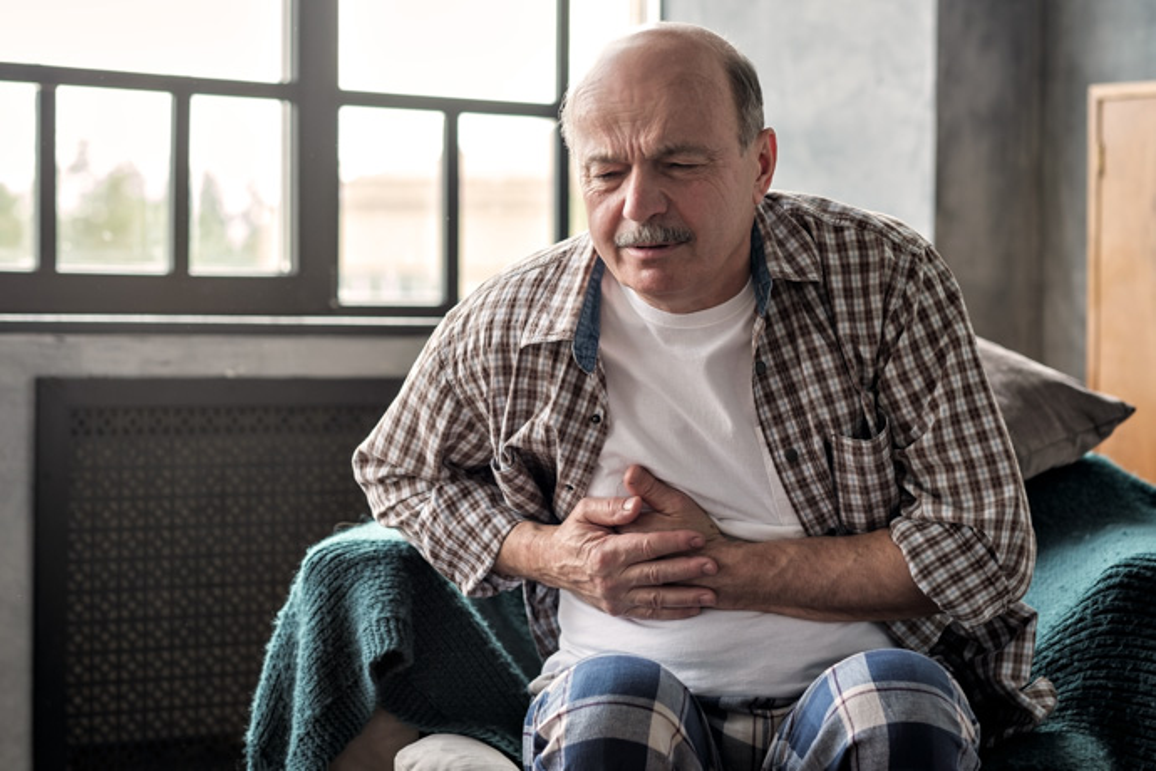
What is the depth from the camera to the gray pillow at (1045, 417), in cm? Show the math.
Edges: (977, 337), (1029, 480)
Real size across the line of sight ≈ 23.8 cm
Size in the image = √((1029 − 977)² + (480 − 337)²) = 152 px
Focal length ≈ 1300 px
Distance = focal length × real size ÷ size in the image = 1300 × 23.8 ÷ 152 = 203.6 cm
